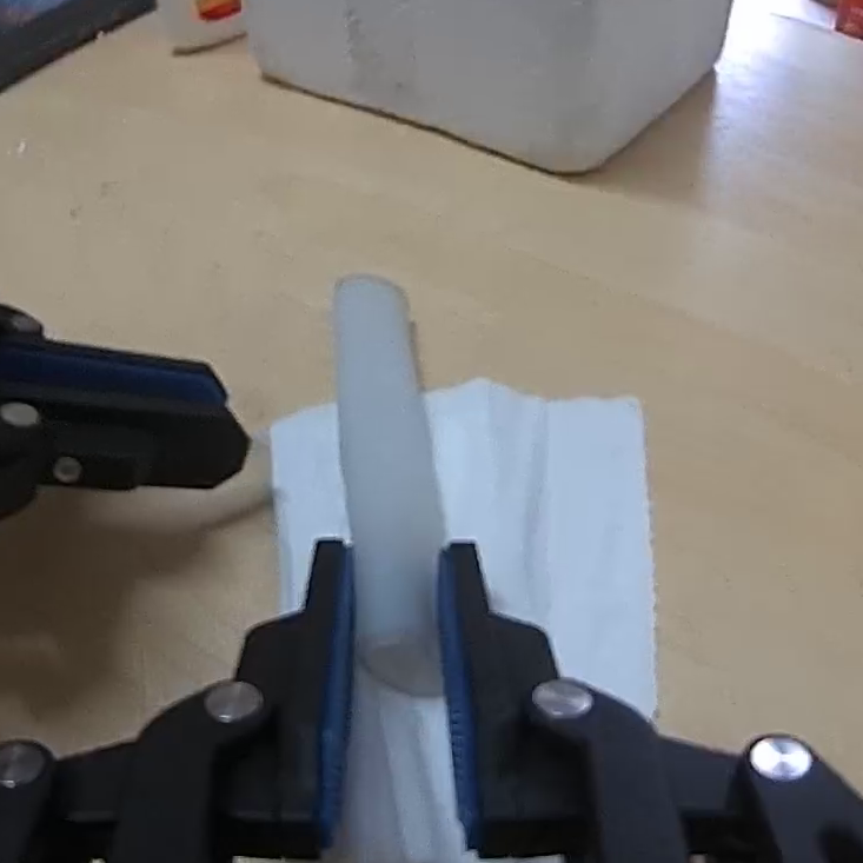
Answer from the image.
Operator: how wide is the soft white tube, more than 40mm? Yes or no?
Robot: no
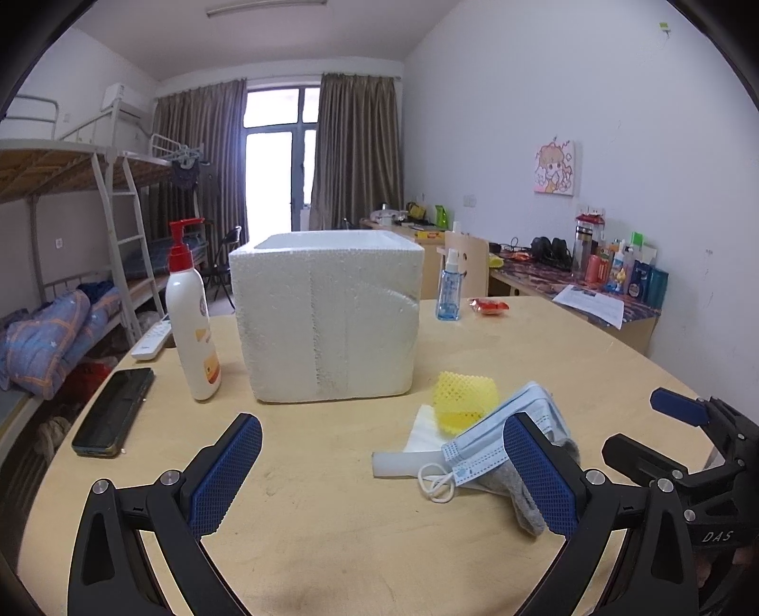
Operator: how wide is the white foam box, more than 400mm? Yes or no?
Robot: no
